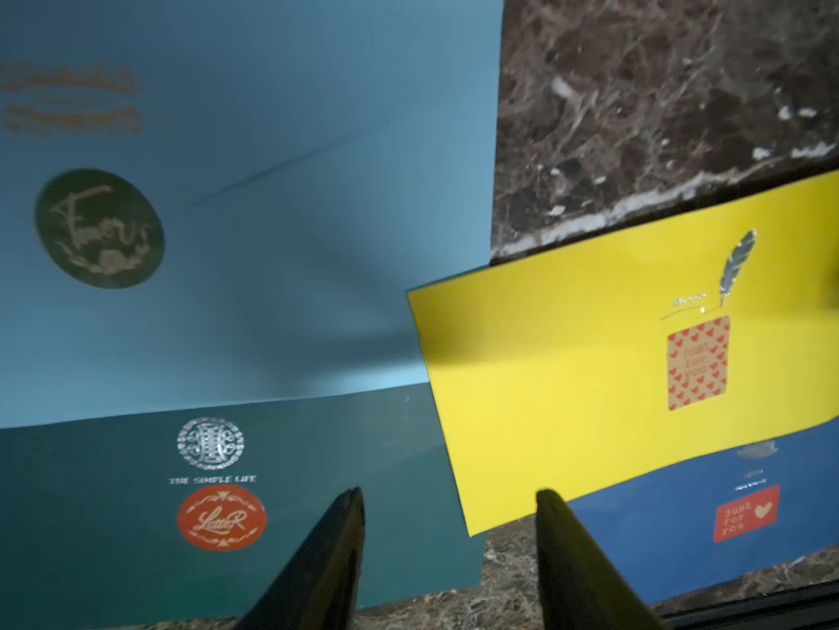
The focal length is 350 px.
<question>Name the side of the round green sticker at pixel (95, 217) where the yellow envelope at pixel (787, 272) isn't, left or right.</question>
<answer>Left.</answer>
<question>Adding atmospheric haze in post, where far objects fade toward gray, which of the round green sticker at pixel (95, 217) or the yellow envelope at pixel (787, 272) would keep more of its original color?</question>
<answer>The round green sticker.</answer>
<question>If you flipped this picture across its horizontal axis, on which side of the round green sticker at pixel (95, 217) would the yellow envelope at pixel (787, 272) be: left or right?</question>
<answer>Right.</answer>
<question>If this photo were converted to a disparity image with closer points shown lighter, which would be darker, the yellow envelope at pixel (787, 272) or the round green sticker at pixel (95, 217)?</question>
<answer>The yellow envelope.</answer>
